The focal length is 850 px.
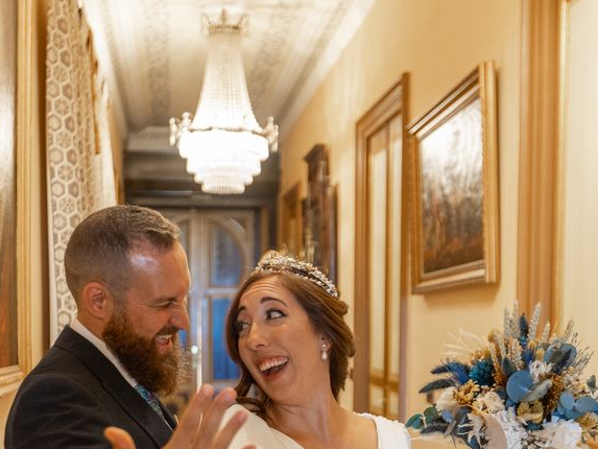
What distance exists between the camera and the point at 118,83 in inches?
311

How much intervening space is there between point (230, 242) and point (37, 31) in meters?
6.94

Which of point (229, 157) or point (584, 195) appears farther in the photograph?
point (229, 157)

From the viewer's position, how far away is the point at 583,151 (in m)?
3.05

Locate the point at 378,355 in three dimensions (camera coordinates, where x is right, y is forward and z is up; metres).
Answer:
(0.53, 5.69, -0.88)

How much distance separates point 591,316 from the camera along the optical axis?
9.81ft

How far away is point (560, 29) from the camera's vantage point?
3.13 meters

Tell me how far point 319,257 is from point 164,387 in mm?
5038

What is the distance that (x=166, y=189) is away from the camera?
10057 mm

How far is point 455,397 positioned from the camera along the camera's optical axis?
209 centimetres

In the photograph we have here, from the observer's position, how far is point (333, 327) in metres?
2.53

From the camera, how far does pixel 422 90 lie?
4519mm

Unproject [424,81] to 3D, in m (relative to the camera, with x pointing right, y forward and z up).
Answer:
(0.66, 4.49, 0.75)

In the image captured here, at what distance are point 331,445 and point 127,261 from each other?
88 centimetres

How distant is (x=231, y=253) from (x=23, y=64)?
7.39m

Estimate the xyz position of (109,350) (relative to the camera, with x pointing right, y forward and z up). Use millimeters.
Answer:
(-433, 1929, -286)

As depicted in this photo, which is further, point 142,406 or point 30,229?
point 30,229

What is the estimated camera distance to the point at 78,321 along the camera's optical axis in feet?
6.44

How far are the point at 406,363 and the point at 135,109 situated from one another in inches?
204

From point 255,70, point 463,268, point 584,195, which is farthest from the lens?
point 255,70

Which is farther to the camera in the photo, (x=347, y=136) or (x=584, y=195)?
(x=347, y=136)

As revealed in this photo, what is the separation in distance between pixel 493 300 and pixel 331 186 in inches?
137

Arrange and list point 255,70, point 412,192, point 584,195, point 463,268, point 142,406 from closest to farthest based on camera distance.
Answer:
point 142,406 < point 584,195 < point 463,268 < point 412,192 < point 255,70
